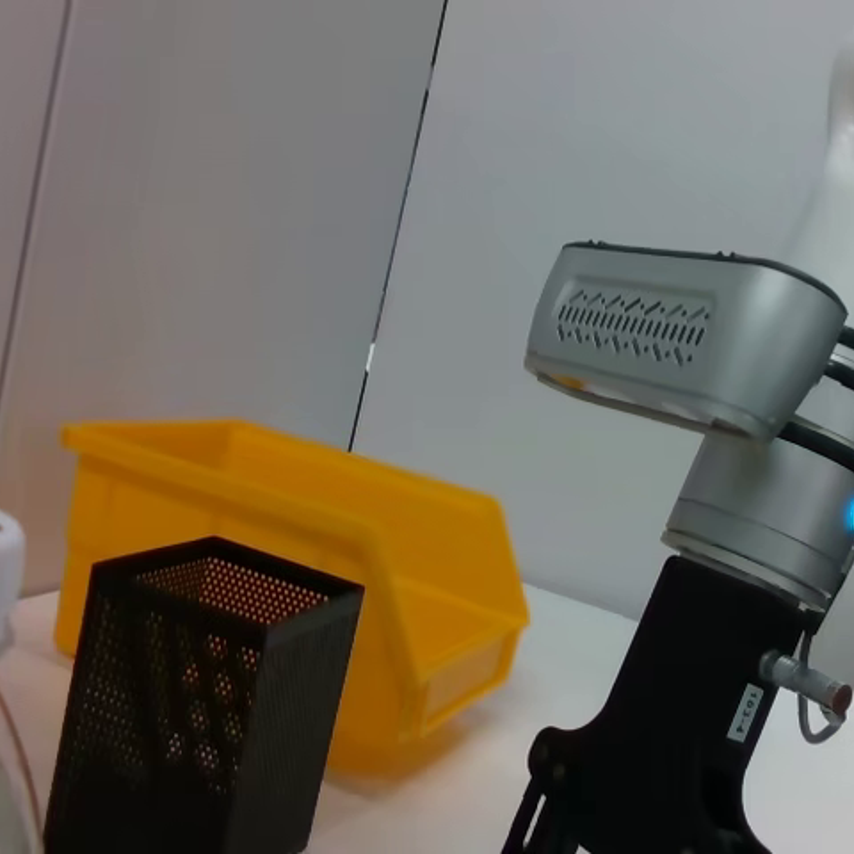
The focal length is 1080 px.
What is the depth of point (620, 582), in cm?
91.1
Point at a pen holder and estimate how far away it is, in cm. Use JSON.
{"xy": [214, 641], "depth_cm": 36.1}
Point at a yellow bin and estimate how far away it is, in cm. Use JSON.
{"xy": [424, 541], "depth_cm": 61.0}
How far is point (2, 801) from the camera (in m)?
0.175
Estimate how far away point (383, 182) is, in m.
0.897
